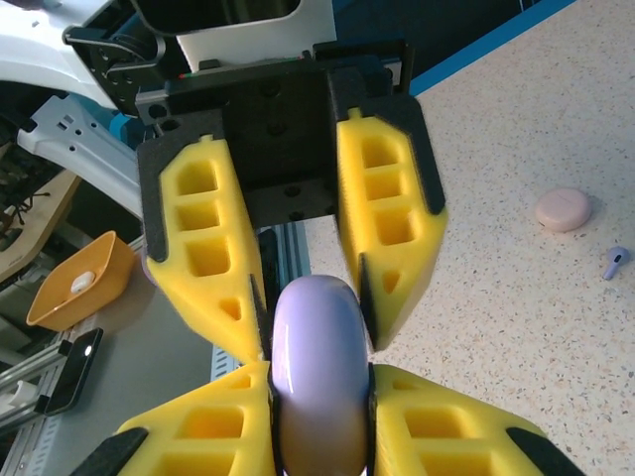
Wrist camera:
Q: how much to nudge the hand left or right for the lilac earbud at <618, 255>
Use mm.
A: right: 260 mm
Q: Moving forward 100 mm along where it's aimed, does the hand stay short of the lilac earbud at <618, 255>? Return a boolean.
A: true
